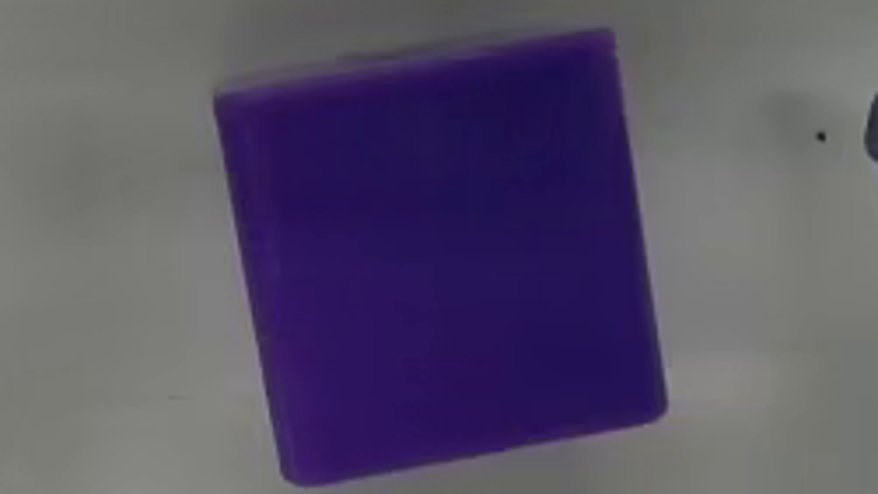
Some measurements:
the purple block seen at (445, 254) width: 0.029 m
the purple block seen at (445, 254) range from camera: 0.099 m
